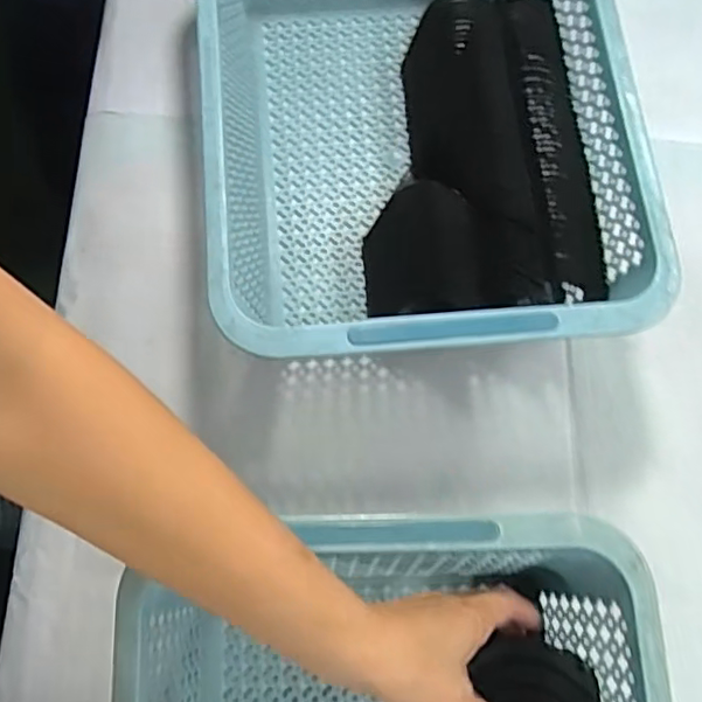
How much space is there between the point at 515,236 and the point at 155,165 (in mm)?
301

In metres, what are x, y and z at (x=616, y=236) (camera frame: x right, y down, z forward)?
(0.183, -0.080, 0.486)

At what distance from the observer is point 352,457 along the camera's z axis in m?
0.510

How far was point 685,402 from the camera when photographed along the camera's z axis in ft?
1.773

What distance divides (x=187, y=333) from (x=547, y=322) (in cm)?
26.2

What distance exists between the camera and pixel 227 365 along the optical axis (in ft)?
1.706

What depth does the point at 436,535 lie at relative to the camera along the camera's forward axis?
0.388 metres

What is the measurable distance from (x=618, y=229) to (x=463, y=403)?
0.165 metres

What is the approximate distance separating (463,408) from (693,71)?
0.371m

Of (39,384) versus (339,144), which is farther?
(339,144)

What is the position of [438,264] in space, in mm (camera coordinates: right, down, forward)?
(64, -64, 508)

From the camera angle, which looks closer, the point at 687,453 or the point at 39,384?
the point at 39,384

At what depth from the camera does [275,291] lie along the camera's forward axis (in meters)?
0.534

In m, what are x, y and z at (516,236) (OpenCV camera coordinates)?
(0.119, -0.083, 0.499)

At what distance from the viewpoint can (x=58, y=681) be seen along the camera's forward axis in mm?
456

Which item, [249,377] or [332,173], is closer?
[249,377]

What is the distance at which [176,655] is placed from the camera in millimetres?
416

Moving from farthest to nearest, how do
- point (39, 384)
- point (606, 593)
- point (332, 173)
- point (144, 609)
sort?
point (332, 173) → point (606, 593) → point (144, 609) → point (39, 384)

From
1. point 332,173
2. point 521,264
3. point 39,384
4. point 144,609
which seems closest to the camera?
point 39,384

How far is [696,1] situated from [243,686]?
693 mm

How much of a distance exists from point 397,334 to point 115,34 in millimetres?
413

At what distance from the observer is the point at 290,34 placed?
60.7cm

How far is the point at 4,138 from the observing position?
0.994 m
